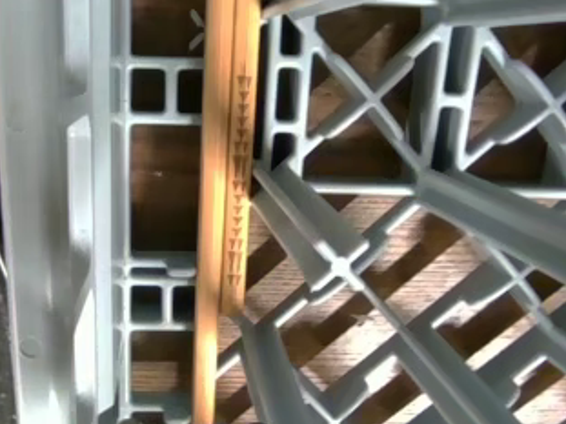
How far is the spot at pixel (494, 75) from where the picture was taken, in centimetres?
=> 20.1 cm
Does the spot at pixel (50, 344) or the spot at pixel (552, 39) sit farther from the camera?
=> the spot at pixel (552, 39)
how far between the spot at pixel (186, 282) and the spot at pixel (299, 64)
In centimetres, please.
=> 7.5 cm
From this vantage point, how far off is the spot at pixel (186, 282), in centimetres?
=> 18.6 cm
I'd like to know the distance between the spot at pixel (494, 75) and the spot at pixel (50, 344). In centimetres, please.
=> 16.2 cm
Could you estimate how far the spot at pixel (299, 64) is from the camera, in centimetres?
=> 17.5 cm
